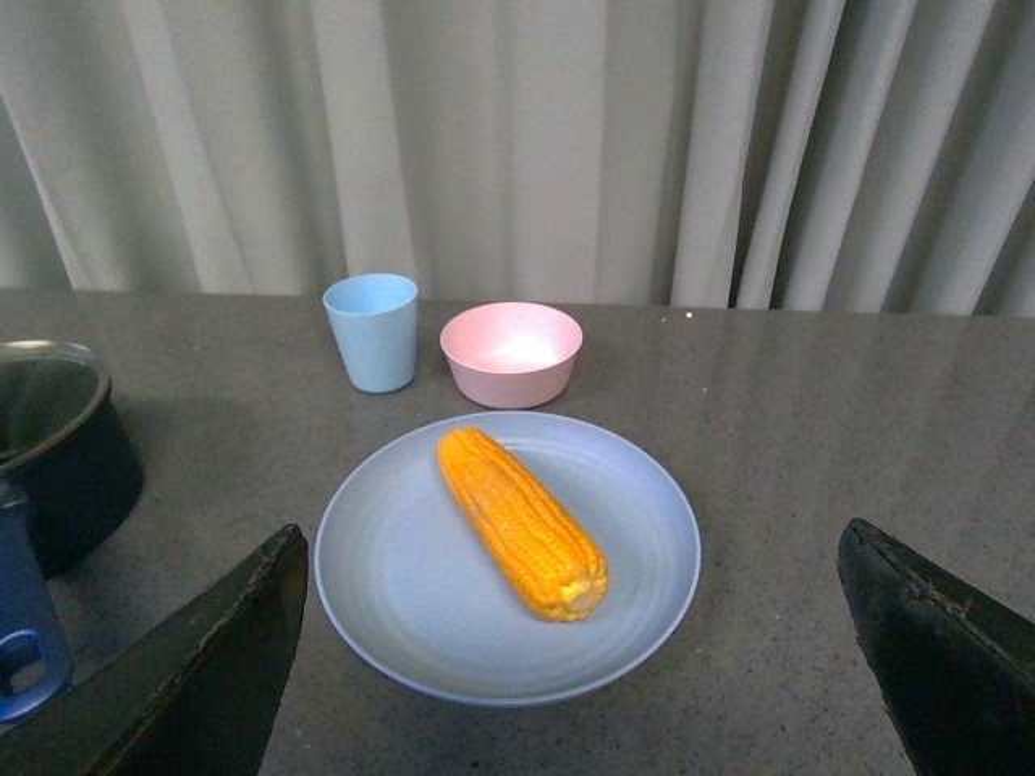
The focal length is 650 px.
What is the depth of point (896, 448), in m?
0.497
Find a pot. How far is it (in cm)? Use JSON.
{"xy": [70, 468], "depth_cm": 38.4}
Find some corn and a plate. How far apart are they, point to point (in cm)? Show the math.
Corn: pixel (547, 556), depth ~ 34.0 cm
Plate: pixel (414, 594), depth ~ 37.4 cm
Gap in the image plane ~ 8.1 cm
Depth gap = 37.4 - 34.0 = 3.4 cm
Straight-line distance = sqrt(gap in the image plane**2 + depth gap**2) = sqrt(8.1**2 + 3.4**2) = 8.8 cm
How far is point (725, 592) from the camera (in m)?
0.381
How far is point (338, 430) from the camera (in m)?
0.518
